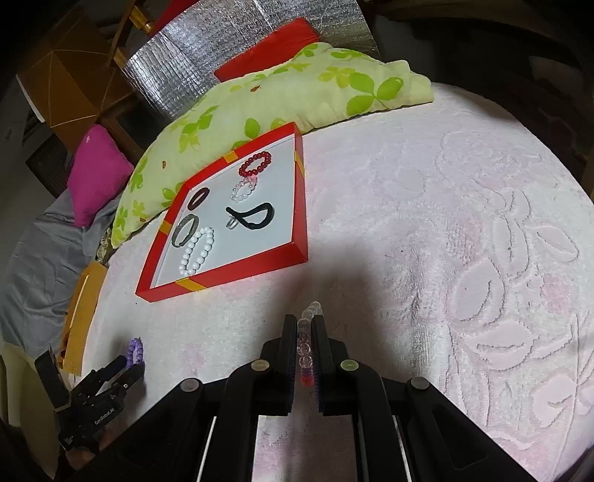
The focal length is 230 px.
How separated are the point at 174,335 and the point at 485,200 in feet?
1.210

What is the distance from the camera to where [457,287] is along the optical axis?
5.51 inches

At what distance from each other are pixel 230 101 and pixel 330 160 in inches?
10.36

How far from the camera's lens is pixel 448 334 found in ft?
0.414

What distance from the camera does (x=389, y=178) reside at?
0.225 m

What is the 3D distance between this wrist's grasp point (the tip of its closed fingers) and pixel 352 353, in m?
0.049

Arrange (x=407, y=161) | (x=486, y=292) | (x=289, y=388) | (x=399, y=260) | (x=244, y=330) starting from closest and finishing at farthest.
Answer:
(x=289, y=388)
(x=486, y=292)
(x=399, y=260)
(x=244, y=330)
(x=407, y=161)

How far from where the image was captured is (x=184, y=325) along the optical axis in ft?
0.772

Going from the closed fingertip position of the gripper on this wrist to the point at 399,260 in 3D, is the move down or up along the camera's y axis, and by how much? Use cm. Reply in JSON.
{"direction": "up", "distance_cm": 3.7}

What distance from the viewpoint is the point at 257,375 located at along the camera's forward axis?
7.5cm

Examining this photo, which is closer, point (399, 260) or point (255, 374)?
point (255, 374)

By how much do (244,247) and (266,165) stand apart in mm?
151

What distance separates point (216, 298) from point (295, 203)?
0.426ft

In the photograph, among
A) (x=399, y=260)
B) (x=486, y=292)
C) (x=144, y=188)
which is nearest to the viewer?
(x=486, y=292)

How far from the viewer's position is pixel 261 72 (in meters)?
0.480

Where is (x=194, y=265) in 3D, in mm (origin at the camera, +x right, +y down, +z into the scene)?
(-137, 5, 272)

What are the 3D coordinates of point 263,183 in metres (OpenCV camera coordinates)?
(-0.053, -0.110, 0.306)

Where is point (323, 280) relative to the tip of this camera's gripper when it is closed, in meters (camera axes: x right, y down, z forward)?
(0.018, -0.021, 0.063)

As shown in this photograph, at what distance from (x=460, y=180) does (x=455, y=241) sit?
8.2 cm

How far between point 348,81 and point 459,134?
0.633 feet

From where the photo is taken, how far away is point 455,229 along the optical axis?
0.164 metres

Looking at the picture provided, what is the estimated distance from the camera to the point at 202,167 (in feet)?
1.312

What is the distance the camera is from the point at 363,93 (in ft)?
0.926

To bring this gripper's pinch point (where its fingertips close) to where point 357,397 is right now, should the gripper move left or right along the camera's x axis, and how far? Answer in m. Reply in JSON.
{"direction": "right", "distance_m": 0.018}

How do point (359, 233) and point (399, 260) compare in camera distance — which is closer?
point (399, 260)

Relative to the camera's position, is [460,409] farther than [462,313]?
No

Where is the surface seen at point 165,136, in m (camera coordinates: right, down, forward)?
(-0.343, -0.317, 0.437)
